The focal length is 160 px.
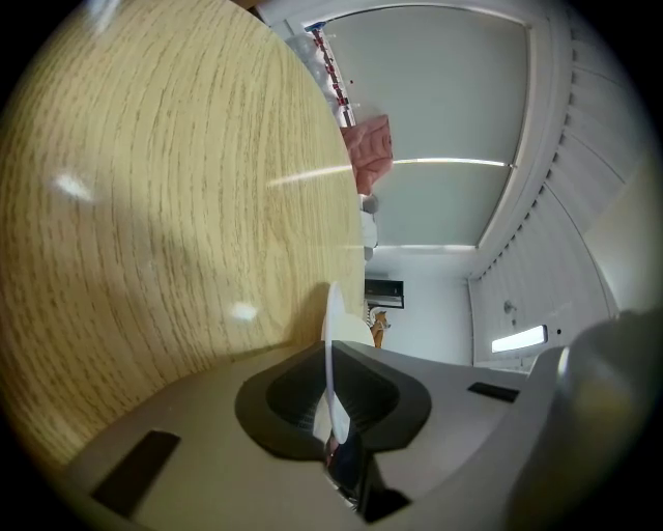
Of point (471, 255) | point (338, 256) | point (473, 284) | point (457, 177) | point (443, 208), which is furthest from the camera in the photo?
point (473, 284)

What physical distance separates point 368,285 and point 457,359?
2419 millimetres

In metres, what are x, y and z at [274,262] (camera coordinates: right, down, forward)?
(-0.031, -0.003, 0.085)

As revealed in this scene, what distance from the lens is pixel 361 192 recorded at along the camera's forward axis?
4.595 ft

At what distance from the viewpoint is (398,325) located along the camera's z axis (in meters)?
2.999

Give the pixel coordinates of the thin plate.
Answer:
[334, 316]

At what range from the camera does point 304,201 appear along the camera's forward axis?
0.114m

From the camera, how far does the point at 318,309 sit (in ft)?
0.485

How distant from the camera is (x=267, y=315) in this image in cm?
8.1

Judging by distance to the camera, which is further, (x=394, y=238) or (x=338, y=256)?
(x=394, y=238)

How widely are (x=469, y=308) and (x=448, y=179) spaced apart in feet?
8.807

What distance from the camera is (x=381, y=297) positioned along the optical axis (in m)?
3.050

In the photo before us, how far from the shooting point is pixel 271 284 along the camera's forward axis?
8.4 centimetres

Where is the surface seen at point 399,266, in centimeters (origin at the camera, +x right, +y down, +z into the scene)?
(151.0, -4.0, 315.4)

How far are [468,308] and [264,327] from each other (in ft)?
13.257

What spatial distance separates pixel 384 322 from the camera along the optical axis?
3.075 m

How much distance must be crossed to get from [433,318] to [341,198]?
3580 millimetres

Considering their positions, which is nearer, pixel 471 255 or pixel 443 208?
pixel 443 208
